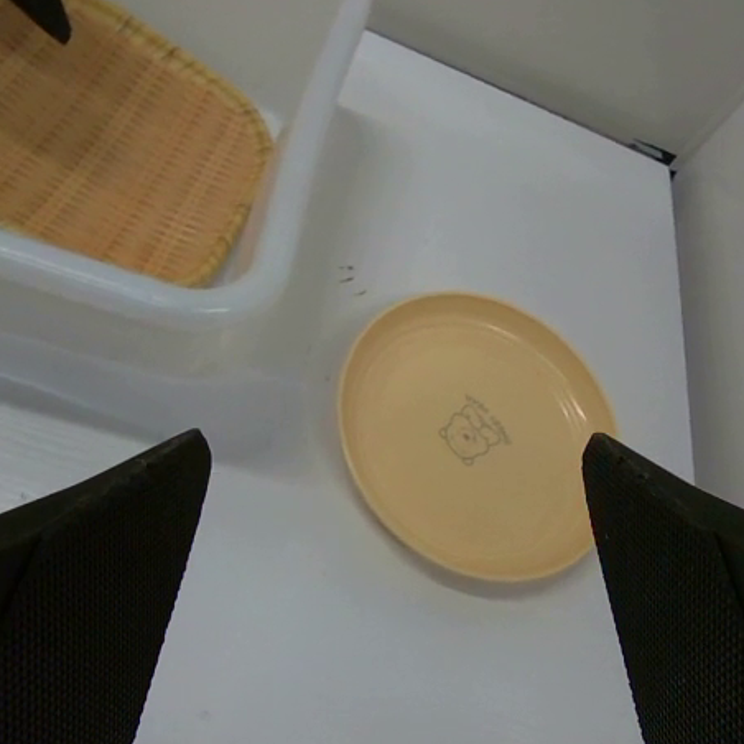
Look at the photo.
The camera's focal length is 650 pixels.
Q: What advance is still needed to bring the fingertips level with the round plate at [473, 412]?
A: 6.9 in in the pointing direction.
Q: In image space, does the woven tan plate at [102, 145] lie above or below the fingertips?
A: In the picture, the woven tan plate at [102, 145] is above the fingertips.
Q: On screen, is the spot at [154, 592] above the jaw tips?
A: No.
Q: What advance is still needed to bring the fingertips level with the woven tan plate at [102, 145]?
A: 11.2 in in the pointing direction.
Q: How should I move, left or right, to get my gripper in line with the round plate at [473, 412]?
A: Right, judging by the image.
